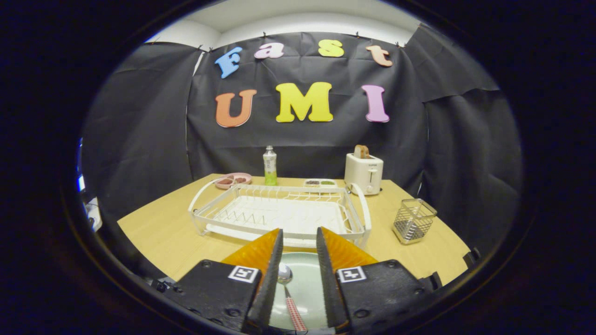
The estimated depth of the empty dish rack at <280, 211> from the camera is 45 cm.
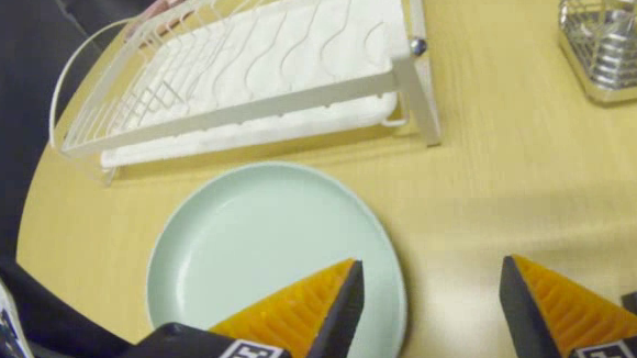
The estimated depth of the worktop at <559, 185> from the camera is 17 cm.
